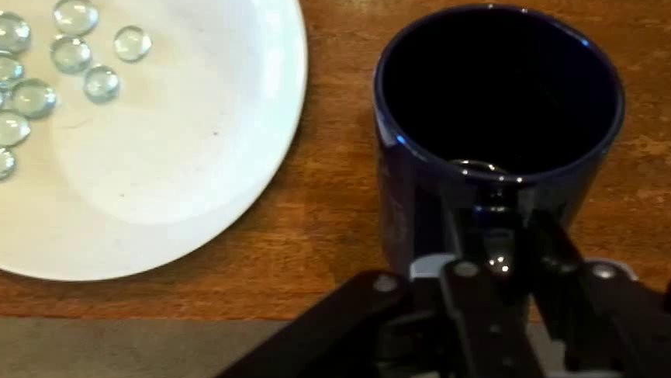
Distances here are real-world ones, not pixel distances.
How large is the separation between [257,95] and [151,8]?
7.5 centimetres

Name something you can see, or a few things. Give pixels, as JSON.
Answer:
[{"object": "cup", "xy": [406, 206]}]

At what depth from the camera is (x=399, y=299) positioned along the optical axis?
11.4 cm

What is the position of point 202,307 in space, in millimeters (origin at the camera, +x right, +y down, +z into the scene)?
(-75, 68, 335)

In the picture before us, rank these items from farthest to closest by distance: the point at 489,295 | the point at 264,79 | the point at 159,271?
the point at 159,271
the point at 264,79
the point at 489,295

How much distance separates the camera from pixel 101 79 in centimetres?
32.1

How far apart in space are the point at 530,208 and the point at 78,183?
0.832ft

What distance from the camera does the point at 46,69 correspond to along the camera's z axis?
12.66 inches

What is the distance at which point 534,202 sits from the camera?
0.521ft

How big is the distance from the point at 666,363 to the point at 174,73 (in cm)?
29.1

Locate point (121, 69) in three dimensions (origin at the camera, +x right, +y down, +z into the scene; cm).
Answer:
(-11.5, -6.5, 32.3)

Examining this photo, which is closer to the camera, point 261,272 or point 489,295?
point 489,295

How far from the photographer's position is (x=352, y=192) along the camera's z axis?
1.094 ft

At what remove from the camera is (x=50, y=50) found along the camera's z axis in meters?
0.32

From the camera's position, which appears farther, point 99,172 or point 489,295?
point 99,172

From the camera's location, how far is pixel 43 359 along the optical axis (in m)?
1.10

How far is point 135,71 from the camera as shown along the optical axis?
0.32 metres

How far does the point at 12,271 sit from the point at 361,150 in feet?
0.63
